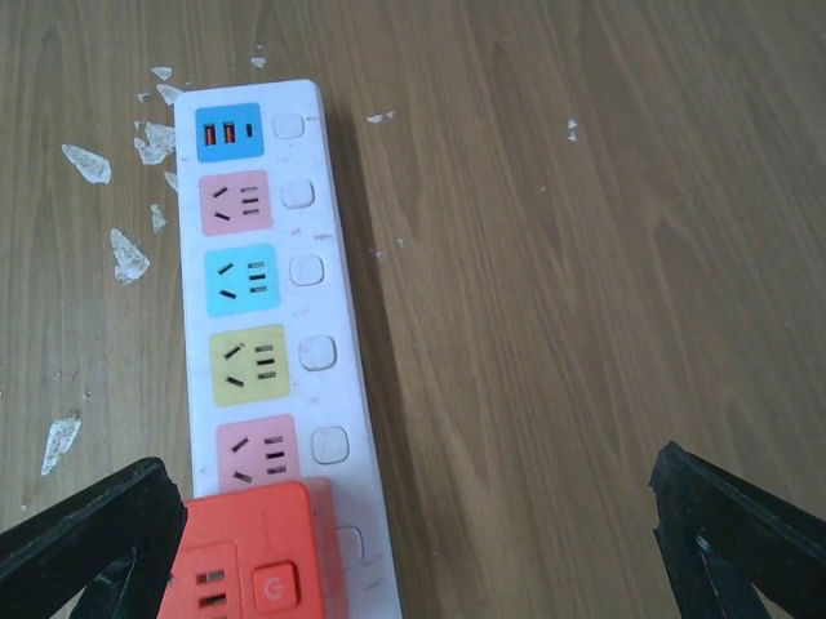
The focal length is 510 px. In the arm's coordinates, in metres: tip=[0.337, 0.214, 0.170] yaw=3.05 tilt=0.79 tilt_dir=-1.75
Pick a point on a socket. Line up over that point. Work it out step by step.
Socket: pixel (248, 357)
Where the gripper would land: (389, 484)
Offset right in the picture ≈ -0.065 m
Offset up in the picture ≈ 0.054 m
Picture right, in the arm's axes = (cos(yaw), sin(yaw)) = (cos(3.05), sin(3.05)) = (-0.996, 0.091)
Picture up, in the arm's axes = (-sin(yaw), cos(yaw)) = (-0.091, -0.996)
Move = offset right * picture right + offset up * picture up = -0.065 * (-0.996, 0.091) + 0.054 * (-0.091, -0.996) = (0.060, -0.060) m
Goal = tip + move = (0.337, 0.214) + (0.060, -0.060) = (0.397, 0.154) m
Length of the move = sqrt(0.060^2 + (-0.060)^2) = 0.085 m
Lined up before the move (within 0.02 m)? 0.085 >= 0.02, so no
